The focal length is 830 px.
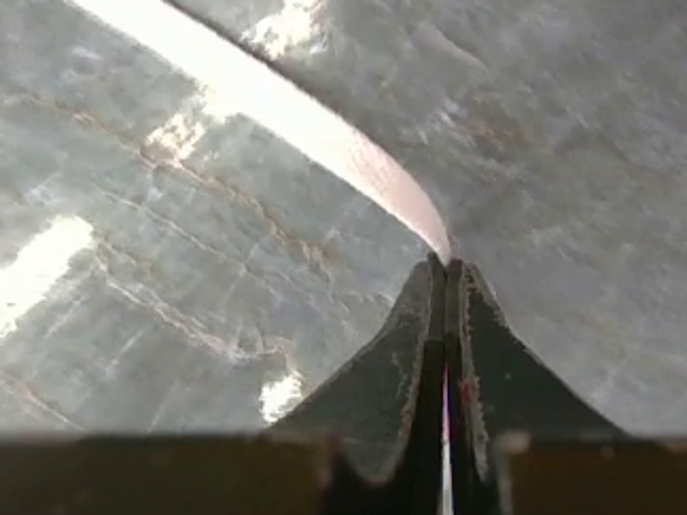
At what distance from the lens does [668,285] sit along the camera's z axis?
157 mm

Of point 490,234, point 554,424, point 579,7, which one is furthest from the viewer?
point 490,234

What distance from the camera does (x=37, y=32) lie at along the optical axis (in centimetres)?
14.0

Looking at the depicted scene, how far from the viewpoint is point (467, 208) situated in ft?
0.497

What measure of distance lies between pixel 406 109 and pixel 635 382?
8.0 centimetres

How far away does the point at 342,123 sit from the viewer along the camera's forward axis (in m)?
0.144

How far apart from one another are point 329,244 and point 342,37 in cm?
4.2

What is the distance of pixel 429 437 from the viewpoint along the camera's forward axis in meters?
0.077

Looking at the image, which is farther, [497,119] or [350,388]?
[497,119]

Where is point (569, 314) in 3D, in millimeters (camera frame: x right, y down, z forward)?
(45, 12, 164)

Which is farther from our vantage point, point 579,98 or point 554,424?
point 579,98

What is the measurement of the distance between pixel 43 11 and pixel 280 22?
0.038m

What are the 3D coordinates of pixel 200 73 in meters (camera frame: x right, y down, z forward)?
(-0.024, -0.031, 0.141)

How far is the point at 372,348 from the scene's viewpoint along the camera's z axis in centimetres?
10.6

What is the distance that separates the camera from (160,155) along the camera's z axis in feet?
0.497

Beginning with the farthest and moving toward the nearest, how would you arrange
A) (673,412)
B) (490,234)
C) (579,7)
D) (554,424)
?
(673,412) > (490,234) > (579,7) > (554,424)

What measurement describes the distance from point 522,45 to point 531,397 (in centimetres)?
6.7

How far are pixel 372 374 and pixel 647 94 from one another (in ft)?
0.241

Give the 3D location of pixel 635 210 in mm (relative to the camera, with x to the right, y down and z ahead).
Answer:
(54, -8, 148)

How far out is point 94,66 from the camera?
5.62 inches

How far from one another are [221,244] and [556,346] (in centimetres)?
7.0

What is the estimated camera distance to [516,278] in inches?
6.30

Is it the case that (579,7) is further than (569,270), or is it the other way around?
(569,270)
